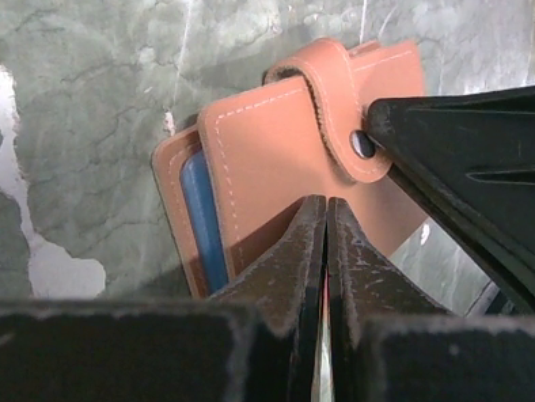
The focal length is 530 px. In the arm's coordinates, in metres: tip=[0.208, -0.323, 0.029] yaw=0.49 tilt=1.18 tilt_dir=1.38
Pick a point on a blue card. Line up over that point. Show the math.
Blue card: pixel (200, 208)
Going straight down, the gripper lands at: (277, 204)
Gap right in the image ≈ -0.037 m
Gap up in the image ≈ 0.006 m
Image right, in the arm's axes = (cos(yaw), sin(yaw)) = (cos(0.49), sin(0.49)) = (0.882, 0.471)
Image up, in the arm's axes = (-sin(yaw), cos(yaw)) = (-0.471, 0.882)
Move = gap right × image right + gap up × image up = -0.037 × (0.882, 0.471) + 0.006 × (-0.471, 0.882) = (-0.035, -0.012) m
New position = tip + move = (0.208, -0.323) + (-0.035, -0.012) = (0.173, -0.335) m
Distance to move = √((-0.035)² + (-0.012)²) = 0.037 m
Lined up before the move (within 0.02 m)? 0.037 ≥ 0.02, so no
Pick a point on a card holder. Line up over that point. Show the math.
Card holder: pixel (284, 135)
Going straight down, the gripper lands at: (277, 204)
Gap right in the image ≈ -0.014 m
Gap up in the image ≈ 0.022 m
Image right, in the arm's axes = (cos(yaw), sin(yaw)) = (cos(0.49), sin(0.49)) = (0.882, 0.471)
Image up, in the arm's axes = (-sin(yaw), cos(yaw)) = (-0.471, 0.882)
Move = gap right × image right + gap up × image up = -0.014 × (0.882, 0.471) + 0.022 × (-0.471, 0.882) = (-0.023, 0.013) m
New position = tip + move = (0.208, -0.323) + (-0.023, 0.013) = (0.185, -0.310) m
Distance to move = √((-0.023)² + 0.013²) = 0.026 m
Lined up before the move (within 0.02 m)? 0.026 ≥ 0.02, so no
